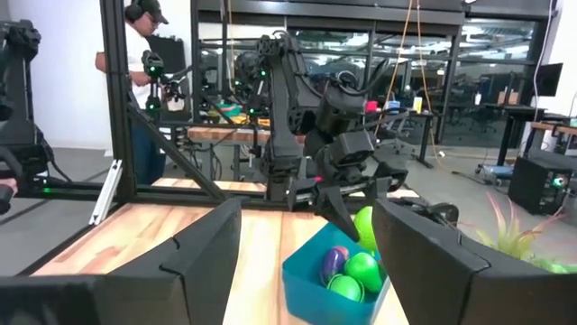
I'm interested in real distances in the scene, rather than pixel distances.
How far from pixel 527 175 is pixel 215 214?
370.0 centimetres

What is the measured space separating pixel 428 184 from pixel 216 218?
3.653 metres

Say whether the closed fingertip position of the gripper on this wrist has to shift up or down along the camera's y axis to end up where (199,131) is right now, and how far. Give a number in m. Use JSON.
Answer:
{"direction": "up", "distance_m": 0.180}

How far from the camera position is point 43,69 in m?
3.424

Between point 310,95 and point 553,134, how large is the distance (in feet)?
12.233

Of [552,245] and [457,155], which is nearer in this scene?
[552,245]

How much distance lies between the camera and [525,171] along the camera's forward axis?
2.933 metres

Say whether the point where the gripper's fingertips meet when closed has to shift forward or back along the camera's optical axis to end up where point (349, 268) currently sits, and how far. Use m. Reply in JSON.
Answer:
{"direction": "forward", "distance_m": 0.324}

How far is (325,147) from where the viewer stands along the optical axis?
43.2 cm

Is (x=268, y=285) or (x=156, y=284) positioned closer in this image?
(x=156, y=284)

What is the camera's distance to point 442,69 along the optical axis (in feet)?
13.592

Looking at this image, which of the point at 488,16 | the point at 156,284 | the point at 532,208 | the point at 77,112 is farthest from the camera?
the point at 488,16

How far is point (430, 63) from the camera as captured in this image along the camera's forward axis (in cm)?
411.4

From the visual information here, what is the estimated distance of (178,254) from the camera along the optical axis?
0.064 m

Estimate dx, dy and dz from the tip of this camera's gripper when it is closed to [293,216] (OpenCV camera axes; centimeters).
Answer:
(0.3, 11.1, 56.7)

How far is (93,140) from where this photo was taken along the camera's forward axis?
144.69 inches

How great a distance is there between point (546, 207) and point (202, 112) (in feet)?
10.585

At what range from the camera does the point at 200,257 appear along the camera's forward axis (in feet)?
0.212

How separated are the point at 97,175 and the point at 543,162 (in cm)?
444.4

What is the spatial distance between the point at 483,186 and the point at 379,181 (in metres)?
3.691

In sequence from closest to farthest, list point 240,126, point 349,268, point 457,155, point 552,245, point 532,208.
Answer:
point 349,268 < point 240,126 < point 552,245 < point 532,208 < point 457,155

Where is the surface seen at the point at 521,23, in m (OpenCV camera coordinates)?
(3.205, -1.865, 3.984)

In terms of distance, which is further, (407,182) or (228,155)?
(407,182)

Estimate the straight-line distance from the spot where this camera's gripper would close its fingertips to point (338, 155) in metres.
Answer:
0.300

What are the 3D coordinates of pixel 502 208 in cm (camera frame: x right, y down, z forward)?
(209.5, 48.2, 283.6)

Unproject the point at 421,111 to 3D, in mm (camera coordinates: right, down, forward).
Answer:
(1680, -601, 3675)

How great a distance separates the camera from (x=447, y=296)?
6.7cm
